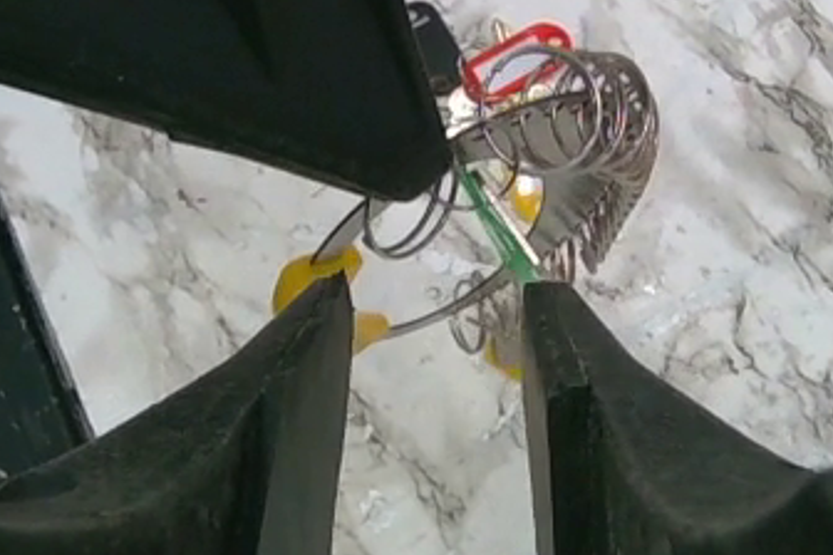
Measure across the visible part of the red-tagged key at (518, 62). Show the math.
True size: about 4.8 cm
Endpoints: (468, 88), (570, 37)
Apparent size = sqrt((570 - 468)^2 + (88 - 37)^2) = 114 px
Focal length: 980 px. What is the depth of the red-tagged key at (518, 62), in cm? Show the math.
Depth = focal length * true size / apparent size = 980 * 4.8 / 114 = 41.3 cm
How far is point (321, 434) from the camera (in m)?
0.12
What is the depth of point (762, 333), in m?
0.36
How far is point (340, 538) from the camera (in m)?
0.36
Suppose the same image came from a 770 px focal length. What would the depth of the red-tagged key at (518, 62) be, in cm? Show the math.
Depth = focal length * true size / apparent size = 770 * 4.8 / 114 = 32.4 cm
